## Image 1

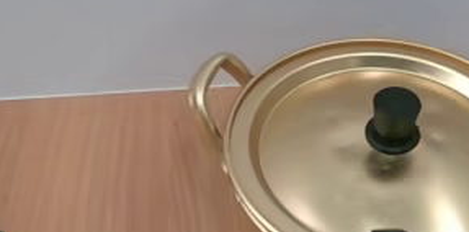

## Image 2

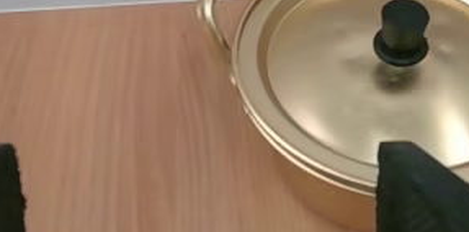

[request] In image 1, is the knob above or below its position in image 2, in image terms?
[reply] Below.
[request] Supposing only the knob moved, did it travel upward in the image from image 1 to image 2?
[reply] Yes.
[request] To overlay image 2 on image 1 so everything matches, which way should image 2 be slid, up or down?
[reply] Down.
